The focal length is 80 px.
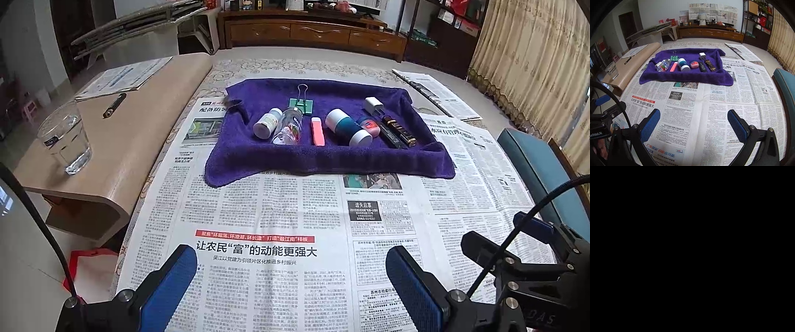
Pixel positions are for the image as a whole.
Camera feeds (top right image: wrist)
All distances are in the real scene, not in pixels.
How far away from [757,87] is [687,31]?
2127 mm

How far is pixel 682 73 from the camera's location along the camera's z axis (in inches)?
10.57

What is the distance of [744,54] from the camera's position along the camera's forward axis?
1.379 ft

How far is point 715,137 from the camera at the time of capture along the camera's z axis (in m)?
0.168

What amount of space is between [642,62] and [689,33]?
6.101ft

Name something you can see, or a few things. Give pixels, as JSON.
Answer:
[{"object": "teal chair", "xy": [786, 84]}]

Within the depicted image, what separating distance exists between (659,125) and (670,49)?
0.398m

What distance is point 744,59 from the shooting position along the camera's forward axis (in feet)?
1.214

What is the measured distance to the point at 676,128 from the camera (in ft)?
0.618

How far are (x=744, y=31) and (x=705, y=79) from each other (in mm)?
2608

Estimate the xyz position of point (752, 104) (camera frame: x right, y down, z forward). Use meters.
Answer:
(0.202, 0.058, 0.212)

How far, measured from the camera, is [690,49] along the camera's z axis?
398 millimetres

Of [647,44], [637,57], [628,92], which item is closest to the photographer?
[628,92]

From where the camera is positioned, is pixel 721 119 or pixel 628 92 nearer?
pixel 721 119

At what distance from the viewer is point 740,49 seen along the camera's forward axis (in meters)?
0.463

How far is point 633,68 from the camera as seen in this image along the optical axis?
352 mm

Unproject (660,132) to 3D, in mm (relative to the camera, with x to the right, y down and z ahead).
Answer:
(-92, 128, 180)

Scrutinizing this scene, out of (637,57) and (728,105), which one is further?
(637,57)
